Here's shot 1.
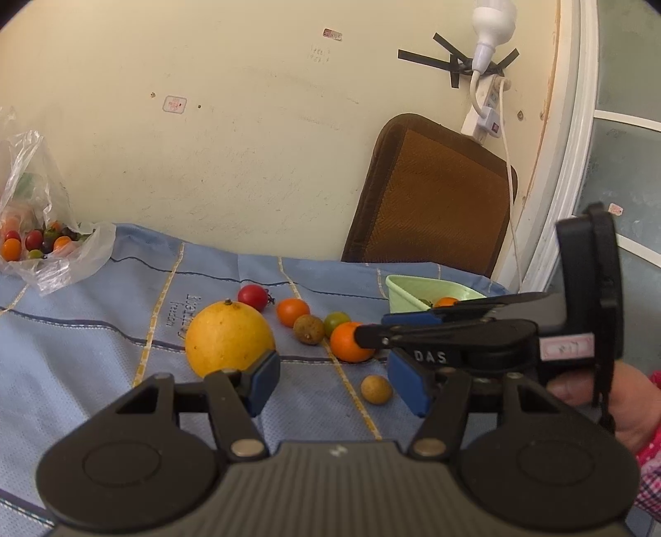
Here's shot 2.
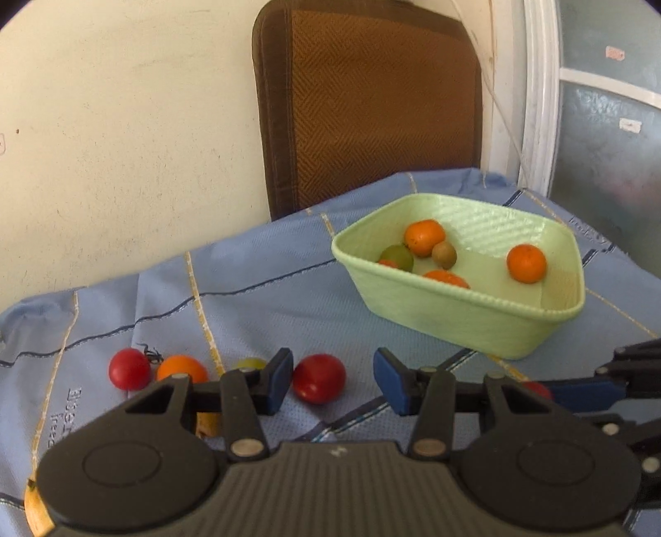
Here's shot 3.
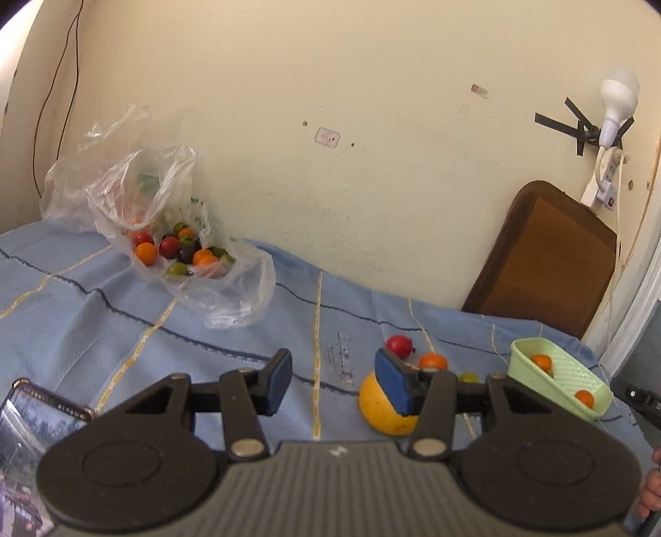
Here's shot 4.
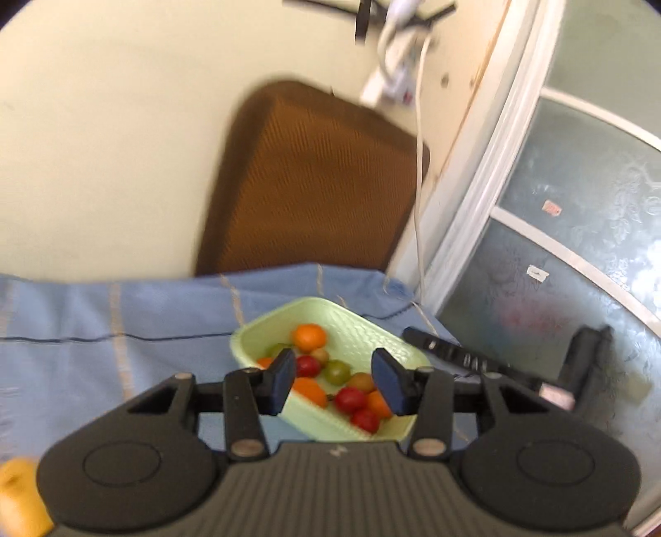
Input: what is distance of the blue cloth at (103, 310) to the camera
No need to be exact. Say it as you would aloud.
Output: eleven inches
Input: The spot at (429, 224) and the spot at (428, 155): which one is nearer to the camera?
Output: the spot at (428, 155)
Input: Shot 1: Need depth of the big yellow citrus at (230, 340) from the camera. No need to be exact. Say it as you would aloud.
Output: seven inches
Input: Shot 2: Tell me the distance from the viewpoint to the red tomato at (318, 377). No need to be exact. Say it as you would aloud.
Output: six inches
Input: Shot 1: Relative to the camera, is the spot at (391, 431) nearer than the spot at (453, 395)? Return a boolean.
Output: false
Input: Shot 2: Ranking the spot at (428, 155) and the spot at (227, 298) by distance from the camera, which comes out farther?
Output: the spot at (428, 155)
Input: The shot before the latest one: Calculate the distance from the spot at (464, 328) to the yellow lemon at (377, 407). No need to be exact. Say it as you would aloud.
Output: thirteen inches
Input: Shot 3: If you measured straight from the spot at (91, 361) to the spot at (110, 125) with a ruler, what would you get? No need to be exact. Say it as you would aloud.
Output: twelve inches
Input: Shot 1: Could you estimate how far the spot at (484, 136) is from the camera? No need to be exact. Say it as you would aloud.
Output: twenty inches
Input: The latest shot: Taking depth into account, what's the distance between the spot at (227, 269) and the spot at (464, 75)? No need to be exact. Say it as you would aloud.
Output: twenty-three inches
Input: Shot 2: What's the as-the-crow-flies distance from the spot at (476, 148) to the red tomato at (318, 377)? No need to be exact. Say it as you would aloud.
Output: twenty inches
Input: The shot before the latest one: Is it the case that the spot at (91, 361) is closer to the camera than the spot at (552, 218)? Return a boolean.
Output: true
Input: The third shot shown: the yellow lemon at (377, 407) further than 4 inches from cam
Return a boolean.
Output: true
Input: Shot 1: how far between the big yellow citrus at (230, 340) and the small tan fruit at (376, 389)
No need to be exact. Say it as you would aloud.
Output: four inches
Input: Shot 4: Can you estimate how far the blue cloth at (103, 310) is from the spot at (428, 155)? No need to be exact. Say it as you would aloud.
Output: twenty-two inches
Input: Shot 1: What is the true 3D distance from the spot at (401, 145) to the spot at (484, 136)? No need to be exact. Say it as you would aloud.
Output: seven inches
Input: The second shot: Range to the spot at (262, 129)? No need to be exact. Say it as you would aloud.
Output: twelve inches
